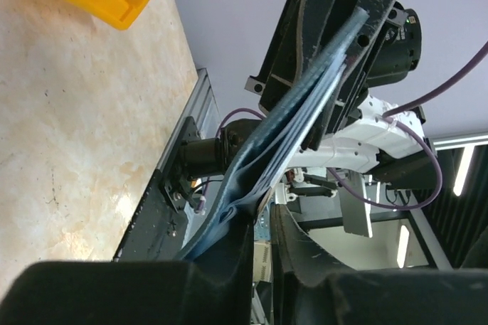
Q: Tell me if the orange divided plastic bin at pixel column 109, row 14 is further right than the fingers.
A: no
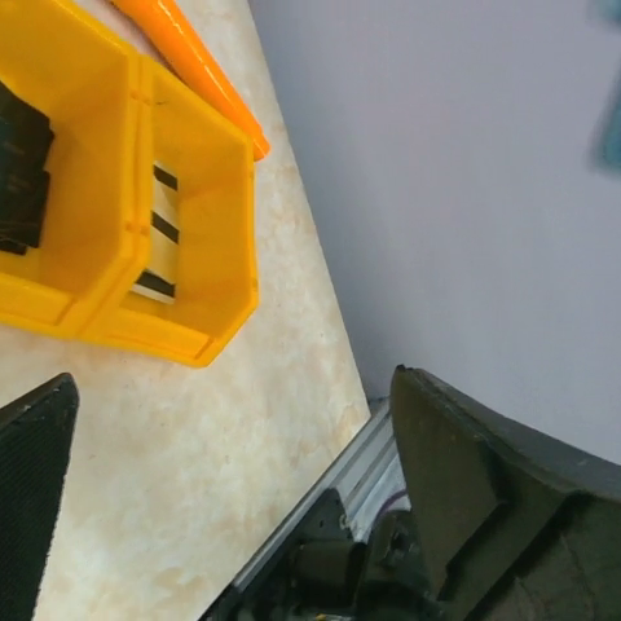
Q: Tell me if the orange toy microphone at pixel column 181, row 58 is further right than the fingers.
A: no
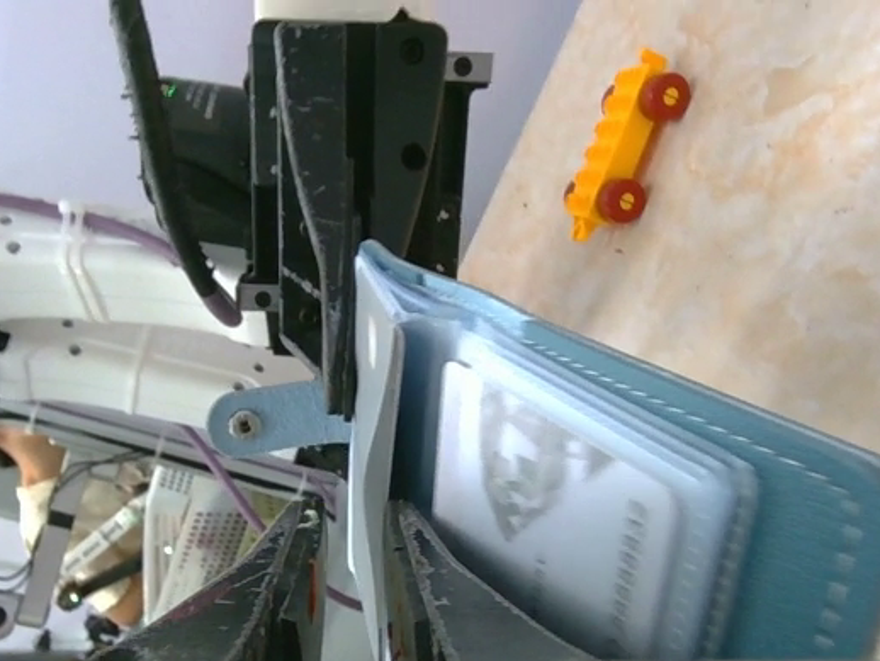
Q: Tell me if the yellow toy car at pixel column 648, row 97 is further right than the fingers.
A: yes
